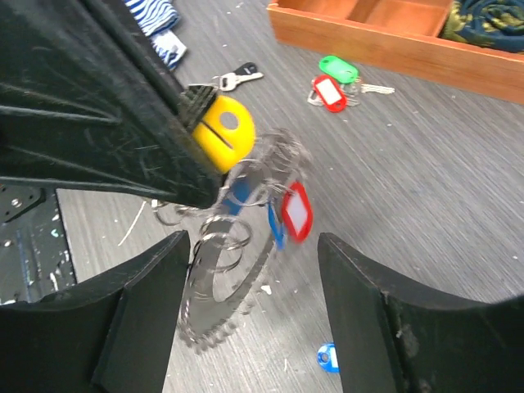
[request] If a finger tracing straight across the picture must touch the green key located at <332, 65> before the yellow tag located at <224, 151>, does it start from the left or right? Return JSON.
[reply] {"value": "right"}
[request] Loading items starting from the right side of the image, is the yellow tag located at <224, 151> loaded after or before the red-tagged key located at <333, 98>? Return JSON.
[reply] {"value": "after"}
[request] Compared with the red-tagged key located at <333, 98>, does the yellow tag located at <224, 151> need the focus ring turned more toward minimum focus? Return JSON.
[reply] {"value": "yes"}
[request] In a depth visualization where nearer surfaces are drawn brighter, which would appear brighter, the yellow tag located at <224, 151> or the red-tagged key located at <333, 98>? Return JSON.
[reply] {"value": "the yellow tag"}
